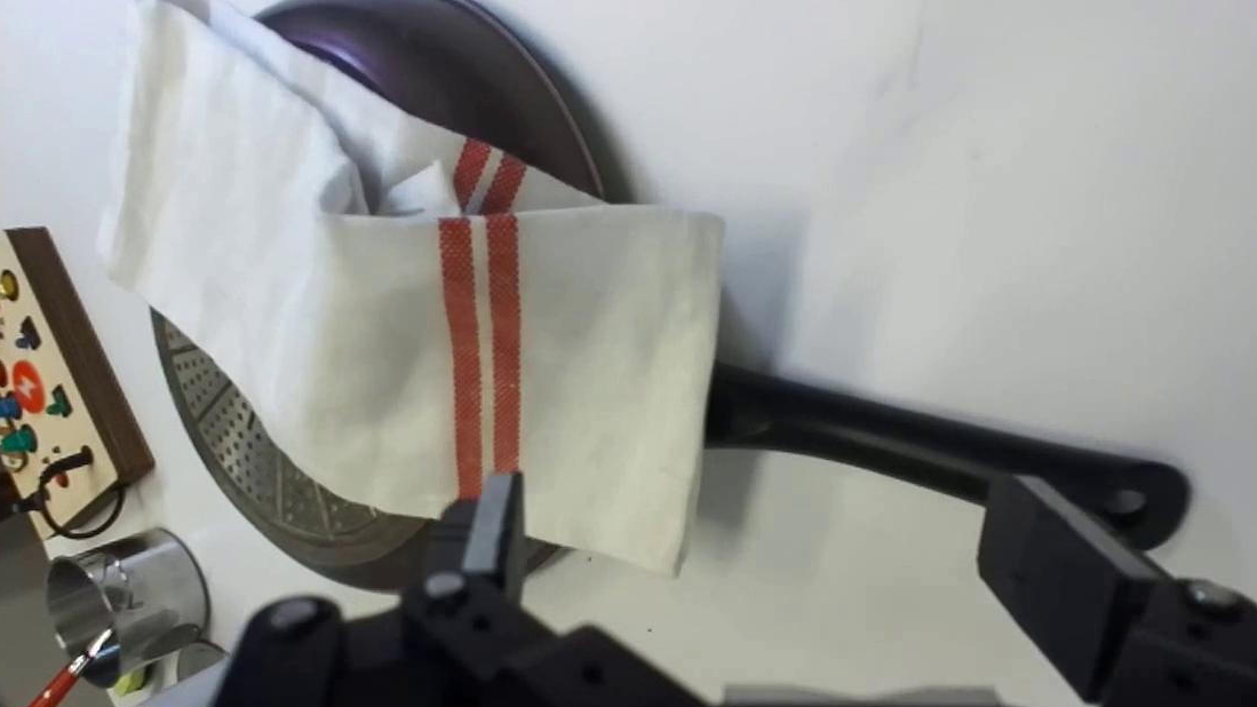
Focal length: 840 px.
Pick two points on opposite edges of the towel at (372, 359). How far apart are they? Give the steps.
Actual span ~ 15.1 cm
Endpoints: (319, 484), (467, 142)
Span in pixels = sqrt((467 - 319)**2 + (484 - 142)**2) = 373 px
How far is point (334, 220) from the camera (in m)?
0.257
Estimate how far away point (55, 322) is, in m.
0.589
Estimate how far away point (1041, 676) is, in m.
0.307
